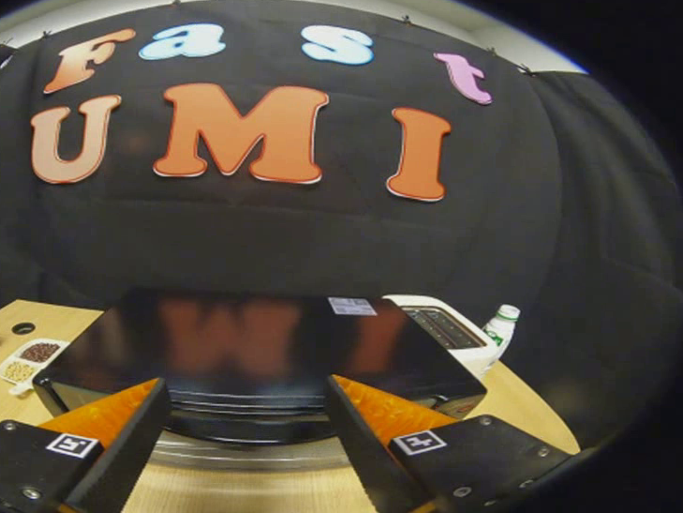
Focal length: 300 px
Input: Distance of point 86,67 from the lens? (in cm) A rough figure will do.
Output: 44
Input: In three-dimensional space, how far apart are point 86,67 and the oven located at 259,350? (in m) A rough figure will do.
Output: 0.95
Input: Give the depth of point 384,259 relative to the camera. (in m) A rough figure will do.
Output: 0.78
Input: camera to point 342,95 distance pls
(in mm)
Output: 665
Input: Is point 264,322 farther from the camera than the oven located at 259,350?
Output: yep
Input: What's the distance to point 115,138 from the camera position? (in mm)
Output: 543
